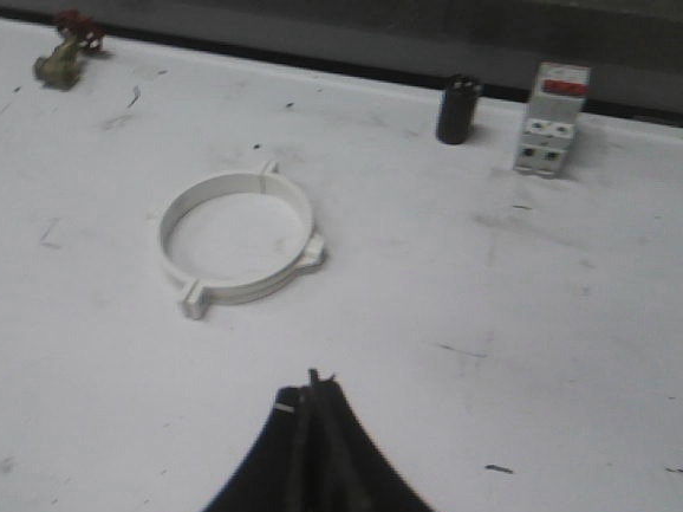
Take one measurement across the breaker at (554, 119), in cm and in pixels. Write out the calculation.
Real span ≈ 3.7 cm
Edge pixels: (527, 112), (575, 125)
Apparent span = √((575 - 527)² + (125 - 112)²) = 50 px
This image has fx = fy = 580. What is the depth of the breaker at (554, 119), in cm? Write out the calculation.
Distance from the camera = focal length · real span / apparent span = 580 · 3.7 / 50 = 42.9 cm
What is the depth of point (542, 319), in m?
0.40
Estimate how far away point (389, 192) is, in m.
0.48
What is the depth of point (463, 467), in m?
0.34
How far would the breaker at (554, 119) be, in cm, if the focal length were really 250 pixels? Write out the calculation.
Distance from the camera = focal length · real span / apparent span = 250 · 3.7 / 50 = 18.5 cm
